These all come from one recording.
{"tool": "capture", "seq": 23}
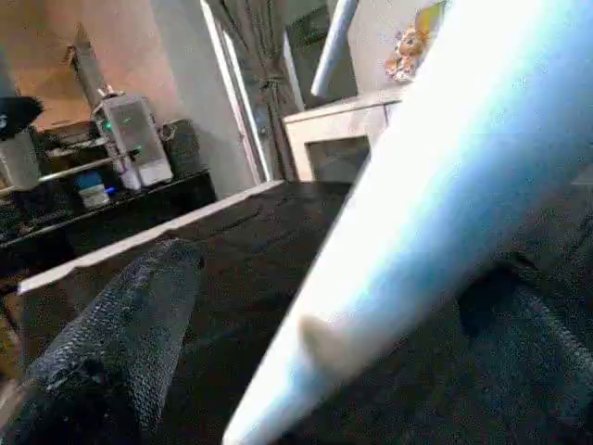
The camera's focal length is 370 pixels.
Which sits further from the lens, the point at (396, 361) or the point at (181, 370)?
the point at (181, 370)

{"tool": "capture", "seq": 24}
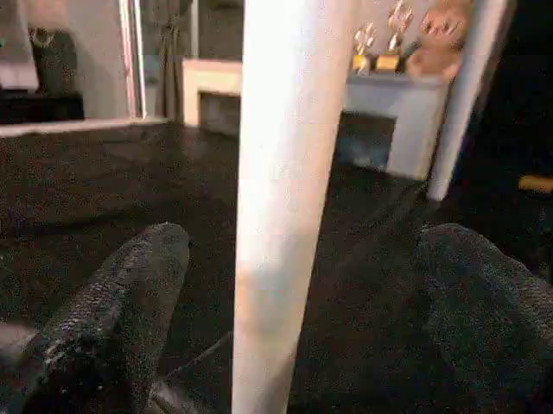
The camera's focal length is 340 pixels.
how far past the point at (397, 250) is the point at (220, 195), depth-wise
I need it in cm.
11.7 cm

